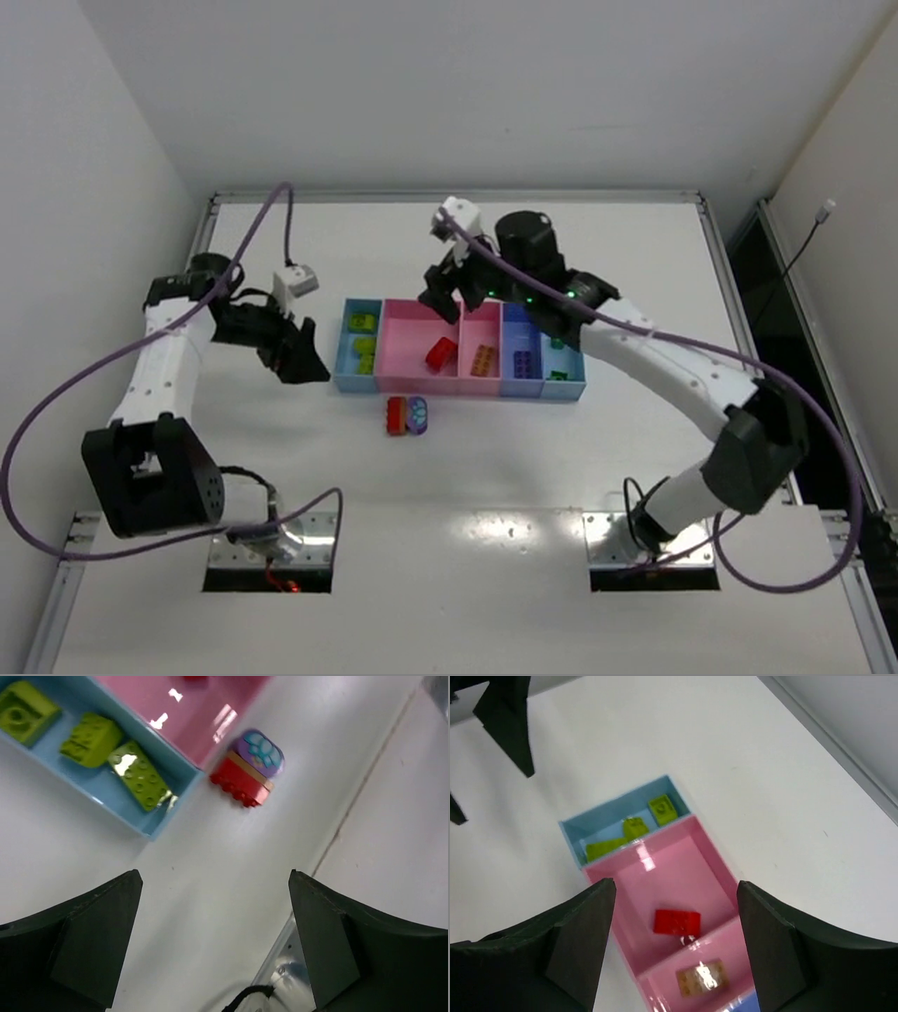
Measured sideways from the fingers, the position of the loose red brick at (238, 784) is twenty-one millimetres to the right.
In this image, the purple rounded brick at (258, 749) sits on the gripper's right.
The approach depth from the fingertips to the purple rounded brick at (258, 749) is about one hundred ninety-one millimetres.
